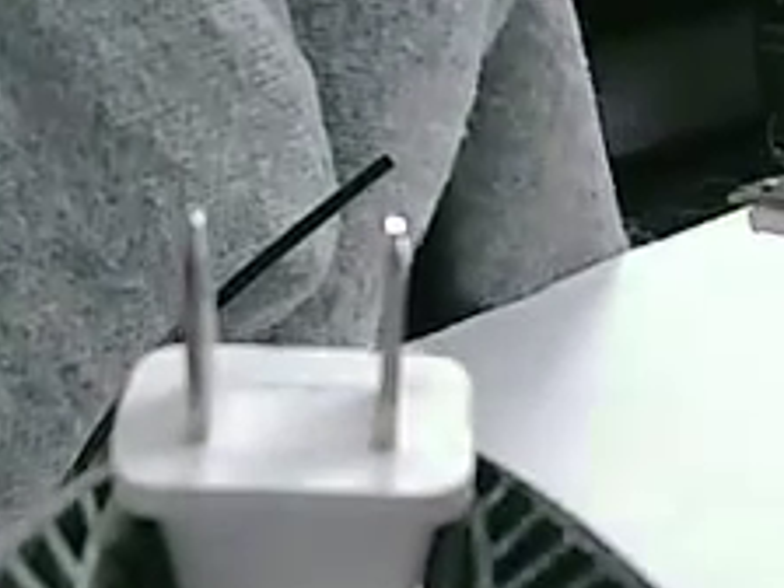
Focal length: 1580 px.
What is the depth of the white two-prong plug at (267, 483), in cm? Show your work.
Actual span ≈ 2.5 cm
Endpoints: (116, 427), (427, 544)
Span in the image = √((427 - 116)² + (544 - 427)²) = 332 px
Depth = focal length × actual span / span in the image = 1580 × 2.5 / 332 = 11.9 cm
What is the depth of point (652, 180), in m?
2.180
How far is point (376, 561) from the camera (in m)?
0.116
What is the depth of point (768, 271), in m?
0.590
